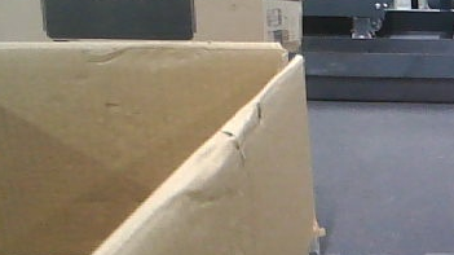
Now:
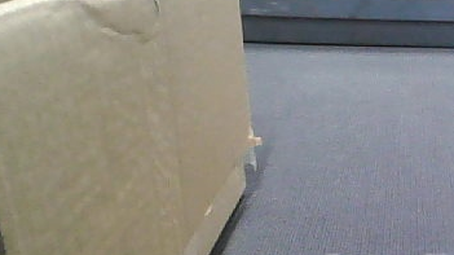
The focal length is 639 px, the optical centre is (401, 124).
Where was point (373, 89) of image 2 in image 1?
[426, 155]
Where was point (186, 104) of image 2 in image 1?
[264, 228]
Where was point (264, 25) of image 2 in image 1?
[323, 83]
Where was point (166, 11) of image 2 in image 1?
[249, 158]
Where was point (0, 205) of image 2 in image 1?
out of view
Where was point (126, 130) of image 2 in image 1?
out of view
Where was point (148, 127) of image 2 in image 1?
out of view
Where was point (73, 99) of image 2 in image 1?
out of view
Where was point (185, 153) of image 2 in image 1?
out of view
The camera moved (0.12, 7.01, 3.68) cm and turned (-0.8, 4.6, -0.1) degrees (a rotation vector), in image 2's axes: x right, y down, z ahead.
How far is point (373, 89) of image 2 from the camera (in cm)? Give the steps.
Same point in image 1: (426, 155)
Lens distortion: small
Without the rotation = (426, 155) rotated by (0.8, -4.6, 0.1) degrees = (375, 146)
Parallax in y = 146 - 89 = 57 px
Pixels from centre = 146 - 124 = 22 px
Depth = (focal length × move down - pixels from centre × move ahead) / parallax = (639 × 7.01 - 22 × 3.68) / 57 = (4479.39 - 80.96) / 57 = 4398.43 / 57 = 77.2 cm
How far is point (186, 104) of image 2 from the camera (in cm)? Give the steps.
Same point in image 1: (264, 228)
Lens distortion: small
Without the rotation = (264, 228) rotated by (0.8, -4.6, 0.1) degrees = (209, 221)
Parallax in y = 221 - 104 = 117 px
Pixels from centre = 221 - 124 = 97 px
Depth = (focal length × move down - pixels from centre × move ahead) / parallax = (639 × 7.01 - 97 × 3.68) / 117 = (4479.39 - 356.96) / 117 = 4122.43 / 117 = 35.2 cm
